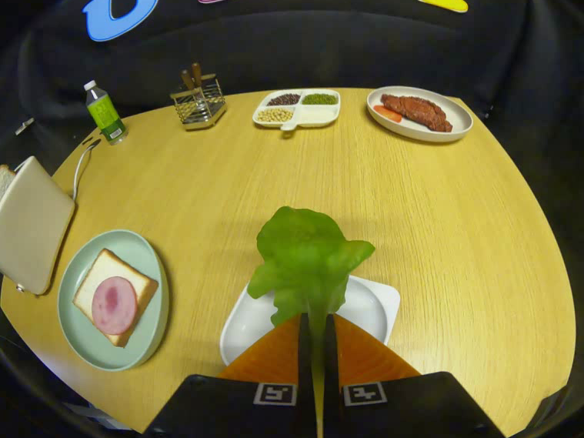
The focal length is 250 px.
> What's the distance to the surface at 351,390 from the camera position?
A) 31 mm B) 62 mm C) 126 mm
B
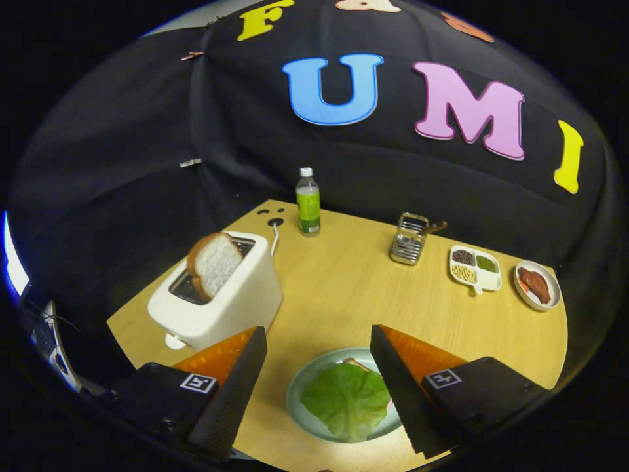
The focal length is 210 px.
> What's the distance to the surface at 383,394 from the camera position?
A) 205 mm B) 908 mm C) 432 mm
A
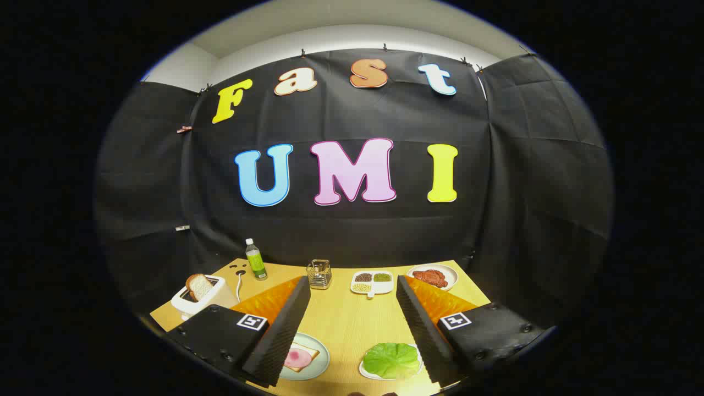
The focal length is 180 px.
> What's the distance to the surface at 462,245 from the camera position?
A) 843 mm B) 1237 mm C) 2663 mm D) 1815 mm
A
